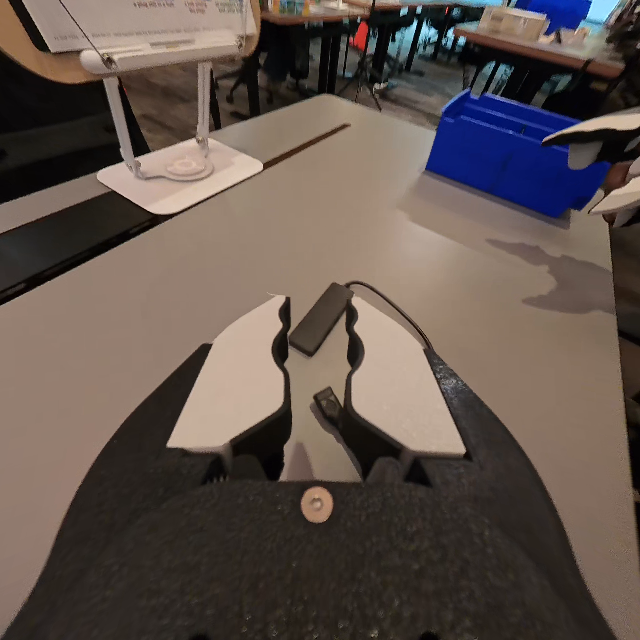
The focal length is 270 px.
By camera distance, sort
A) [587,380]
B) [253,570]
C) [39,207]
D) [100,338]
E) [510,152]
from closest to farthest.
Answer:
[253,570] < [100,338] < [587,380] < [39,207] < [510,152]

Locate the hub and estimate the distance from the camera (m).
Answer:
(320, 320), 0.291 m

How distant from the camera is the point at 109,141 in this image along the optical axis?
89.6cm

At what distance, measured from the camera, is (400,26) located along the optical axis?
316.0cm

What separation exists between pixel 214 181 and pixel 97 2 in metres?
0.202

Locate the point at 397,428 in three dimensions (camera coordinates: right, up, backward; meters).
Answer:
(0.019, -0.027, -0.067)

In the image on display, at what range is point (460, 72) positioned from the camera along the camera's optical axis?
4.461 metres

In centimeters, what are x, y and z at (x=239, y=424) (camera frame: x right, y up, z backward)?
(-2.0, -2.6, -6.7)

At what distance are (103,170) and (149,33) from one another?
21.3 centimetres

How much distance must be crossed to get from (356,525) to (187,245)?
0.376 metres

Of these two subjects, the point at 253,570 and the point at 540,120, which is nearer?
the point at 253,570

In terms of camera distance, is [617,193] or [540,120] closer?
[617,193]

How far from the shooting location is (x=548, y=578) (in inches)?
1.76

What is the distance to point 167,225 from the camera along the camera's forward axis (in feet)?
1.209

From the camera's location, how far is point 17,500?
18.3 centimetres

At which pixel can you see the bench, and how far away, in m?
(173, 277), 0.316 m

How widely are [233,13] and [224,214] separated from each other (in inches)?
10.26

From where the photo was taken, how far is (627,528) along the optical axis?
0.704 ft

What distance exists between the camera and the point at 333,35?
2.258 meters
